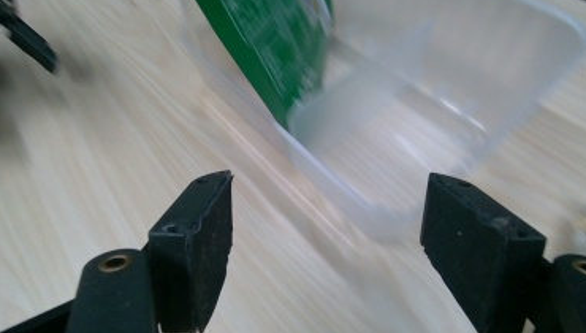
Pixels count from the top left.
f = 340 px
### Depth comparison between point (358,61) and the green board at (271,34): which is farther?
point (358,61)

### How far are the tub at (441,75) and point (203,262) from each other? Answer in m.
0.248

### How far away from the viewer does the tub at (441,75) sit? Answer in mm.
262

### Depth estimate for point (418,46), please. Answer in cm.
25.2

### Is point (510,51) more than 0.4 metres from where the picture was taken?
No.

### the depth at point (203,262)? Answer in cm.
7.3

